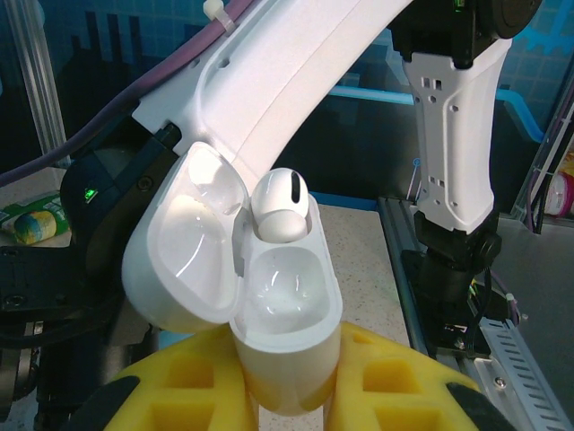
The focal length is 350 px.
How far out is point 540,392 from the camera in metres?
0.354

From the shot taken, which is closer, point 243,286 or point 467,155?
point 243,286

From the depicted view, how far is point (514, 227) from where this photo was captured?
0.687m

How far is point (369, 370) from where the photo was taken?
0.221ft

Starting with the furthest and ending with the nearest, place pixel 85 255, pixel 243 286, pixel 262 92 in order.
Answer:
1. pixel 262 92
2. pixel 85 255
3. pixel 243 286

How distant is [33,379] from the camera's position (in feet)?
0.526

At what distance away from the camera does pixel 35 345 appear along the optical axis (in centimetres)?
14.1

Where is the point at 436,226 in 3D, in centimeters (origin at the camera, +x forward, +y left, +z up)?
(39.4, -16.9, -1.3)

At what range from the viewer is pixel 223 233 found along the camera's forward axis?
0.250ft

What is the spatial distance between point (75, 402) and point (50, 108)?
769 millimetres

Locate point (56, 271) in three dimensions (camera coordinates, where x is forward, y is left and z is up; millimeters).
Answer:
(160, 107, -26)

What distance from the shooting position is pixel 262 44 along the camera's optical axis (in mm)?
149

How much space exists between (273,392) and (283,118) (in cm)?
12.8

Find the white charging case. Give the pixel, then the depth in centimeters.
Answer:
(287, 314), 6.4 centimeters

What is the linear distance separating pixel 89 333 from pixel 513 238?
0.711 m

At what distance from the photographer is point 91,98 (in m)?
0.732

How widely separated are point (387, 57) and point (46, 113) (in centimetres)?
70.5

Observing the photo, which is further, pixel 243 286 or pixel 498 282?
pixel 498 282
